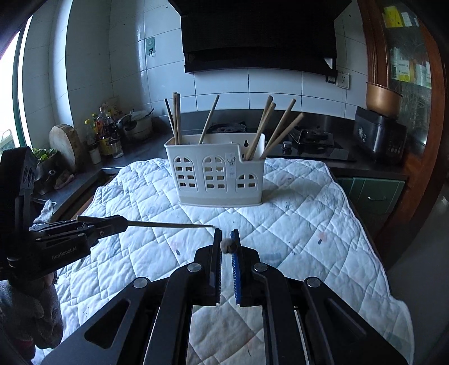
Should the white utensil holder at 211,174 go down or up in the frame in order to reach the quilted white cloth at 306,231?
Down
In the robot's view, is the white utensil holder at 211,174 narrower than 5 inches?
No
Horizontally in the photo, is the path from the white utensil holder at 211,174 to the quilted white cloth at 306,231 to the right or to the left?
Right
